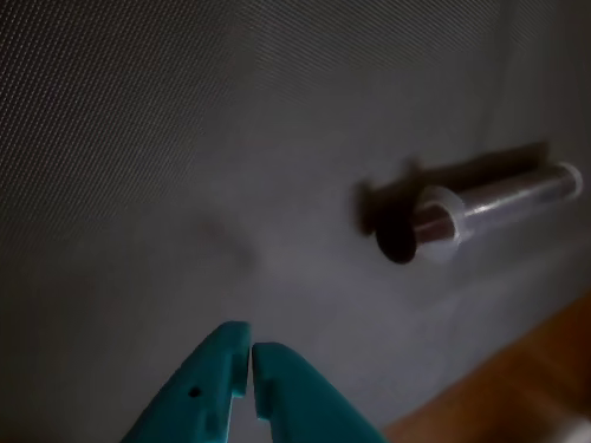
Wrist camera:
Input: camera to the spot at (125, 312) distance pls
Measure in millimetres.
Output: 189 millimetres
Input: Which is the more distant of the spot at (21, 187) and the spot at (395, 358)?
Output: the spot at (395, 358)
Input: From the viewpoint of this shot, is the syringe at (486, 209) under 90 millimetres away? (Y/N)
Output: N
